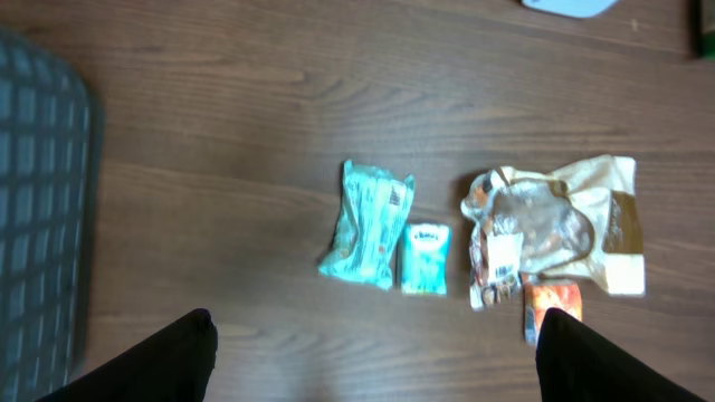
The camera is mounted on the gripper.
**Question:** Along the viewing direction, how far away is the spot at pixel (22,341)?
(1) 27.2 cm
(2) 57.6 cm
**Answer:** 1

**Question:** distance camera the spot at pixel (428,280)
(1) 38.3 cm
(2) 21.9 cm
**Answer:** 1

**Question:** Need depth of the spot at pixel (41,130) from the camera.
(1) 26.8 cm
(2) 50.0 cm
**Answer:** 1

